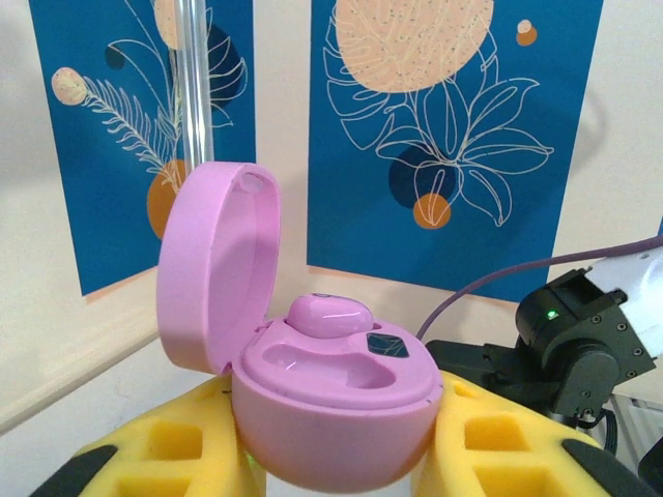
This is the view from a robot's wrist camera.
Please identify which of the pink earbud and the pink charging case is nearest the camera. the pink charging case
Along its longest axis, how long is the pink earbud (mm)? 20 millimetres
